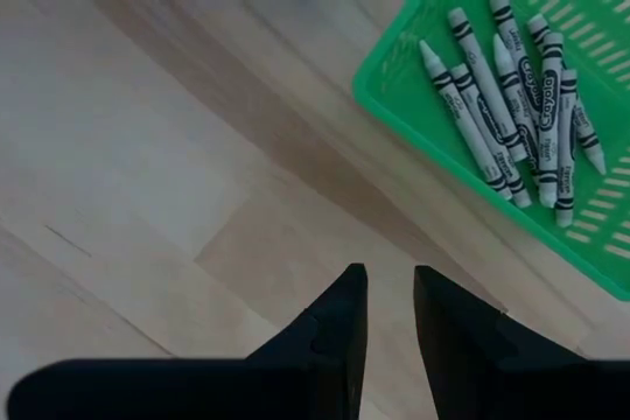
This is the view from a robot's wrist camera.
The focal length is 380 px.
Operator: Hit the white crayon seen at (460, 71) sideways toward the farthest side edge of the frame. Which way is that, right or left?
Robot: left
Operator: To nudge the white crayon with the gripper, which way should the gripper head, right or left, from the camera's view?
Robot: right
